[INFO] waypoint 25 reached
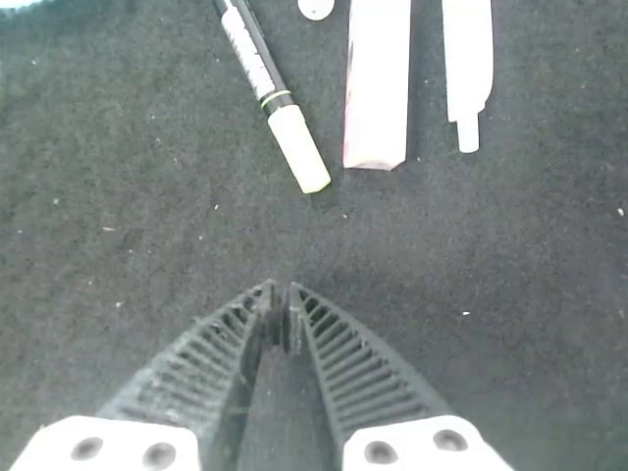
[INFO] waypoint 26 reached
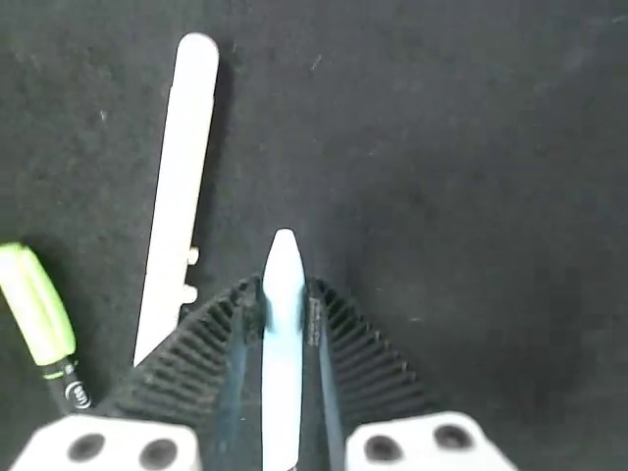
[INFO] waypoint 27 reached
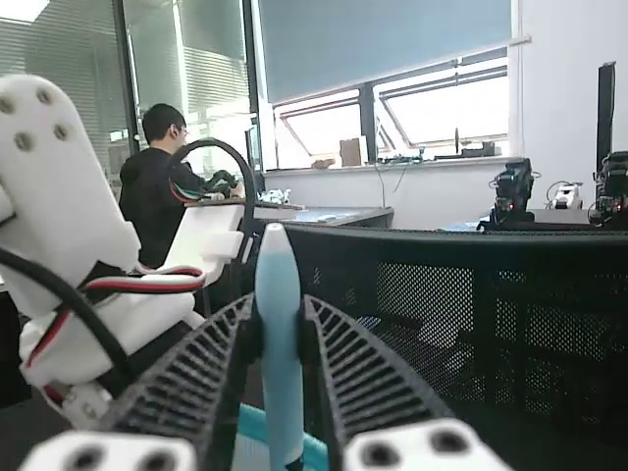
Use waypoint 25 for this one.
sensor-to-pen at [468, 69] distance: 140 millimeters
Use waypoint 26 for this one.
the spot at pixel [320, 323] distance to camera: 114 millimeters
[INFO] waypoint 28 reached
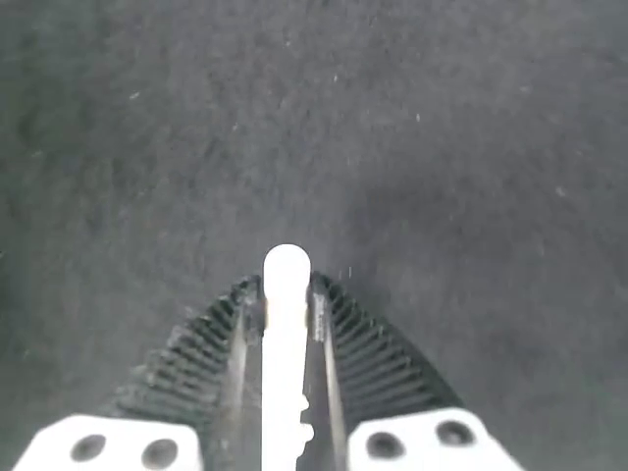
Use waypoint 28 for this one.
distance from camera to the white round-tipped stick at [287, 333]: 131 millimeters
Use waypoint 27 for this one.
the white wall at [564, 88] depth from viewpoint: 2031 millimeters
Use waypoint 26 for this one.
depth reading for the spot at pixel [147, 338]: 156 millimeters
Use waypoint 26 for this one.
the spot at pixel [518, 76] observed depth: 140 millimeters
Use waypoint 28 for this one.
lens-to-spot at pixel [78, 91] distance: 138 millimeters
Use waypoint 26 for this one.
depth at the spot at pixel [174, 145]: 140 millimeters
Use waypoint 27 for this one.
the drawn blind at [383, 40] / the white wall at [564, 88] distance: 1020 millimeters
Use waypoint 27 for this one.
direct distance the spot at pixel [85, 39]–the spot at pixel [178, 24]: 620 millimeters
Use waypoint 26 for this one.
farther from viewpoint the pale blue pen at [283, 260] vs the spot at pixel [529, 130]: The spot at pixel [529, 130]
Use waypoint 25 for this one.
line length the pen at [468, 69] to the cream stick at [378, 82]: 33 millimeters
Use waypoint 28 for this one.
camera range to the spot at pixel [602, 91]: 135 millimeters
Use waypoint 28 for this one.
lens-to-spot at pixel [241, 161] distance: 146 millimeters
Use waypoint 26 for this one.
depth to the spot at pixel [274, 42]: 136 millimeters
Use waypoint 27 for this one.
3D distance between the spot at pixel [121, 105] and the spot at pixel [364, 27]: 1563 millimeters
